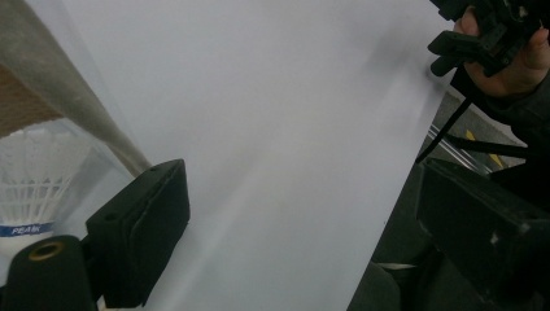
camera distance: point <254, 176> less than point <503, 264>?
No
farther from camera: point <516, 171> or point <493, 17>?
Point <516, 171>
How much farther than point <60, 204> is point <327, 274> from the camera?
Approx. 1.9 inches
Compute the depth of point <243, 65> in camera coordinates.
Approx. 11.8 inches
